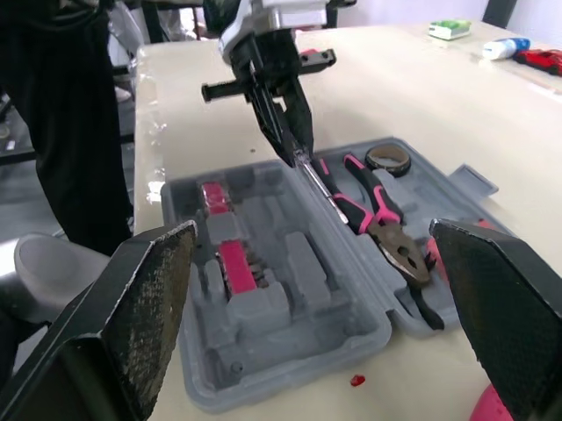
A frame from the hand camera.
> What's the range from the camera to pixel (490, 287)?
2.9 inches
> Report the depth value at pixel (208, 28).
10.9 inches
> Locate a tape roll and estimate the distance from the camera (inches). If it isn't there, say "absent".
(387, 159), 13.1 inches
